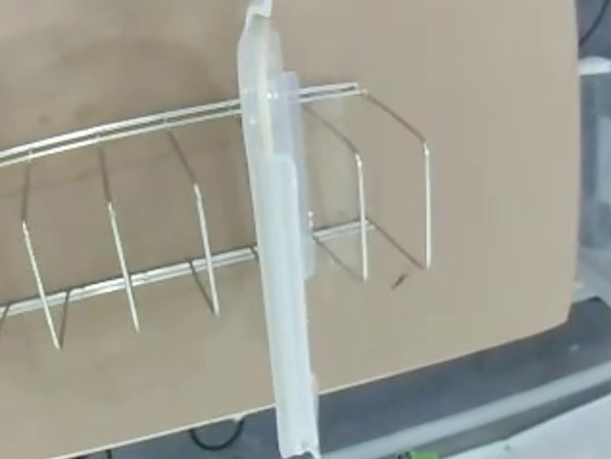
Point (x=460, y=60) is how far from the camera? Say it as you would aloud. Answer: Forty-one centimetres
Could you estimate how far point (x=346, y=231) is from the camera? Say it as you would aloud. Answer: Forty-three centimetres
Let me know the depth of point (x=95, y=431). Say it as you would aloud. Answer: Forty-three centimetres
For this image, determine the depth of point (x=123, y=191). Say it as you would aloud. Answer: Thirty-eight centimetres
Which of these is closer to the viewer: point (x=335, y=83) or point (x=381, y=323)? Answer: Point (x=335, y=83)
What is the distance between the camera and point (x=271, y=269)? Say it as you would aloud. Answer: Twenty-five centimetres
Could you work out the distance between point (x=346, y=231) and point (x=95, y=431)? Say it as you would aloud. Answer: Twenty-one centimetres
